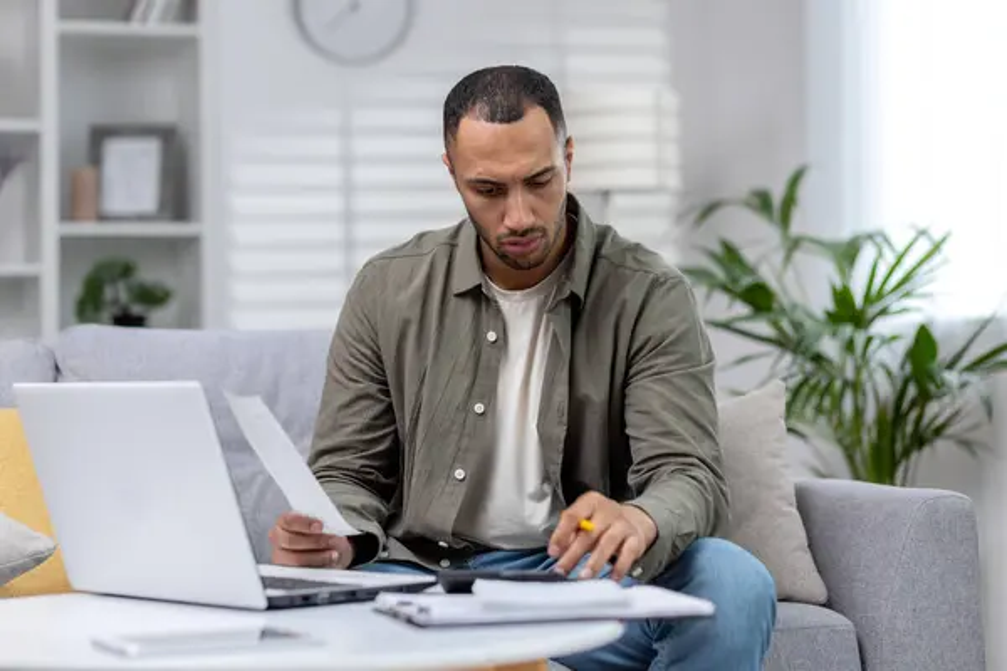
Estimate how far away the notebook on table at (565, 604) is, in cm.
139.3
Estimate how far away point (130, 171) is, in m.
4.094
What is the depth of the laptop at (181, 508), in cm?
151.6
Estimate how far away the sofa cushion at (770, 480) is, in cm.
249.8
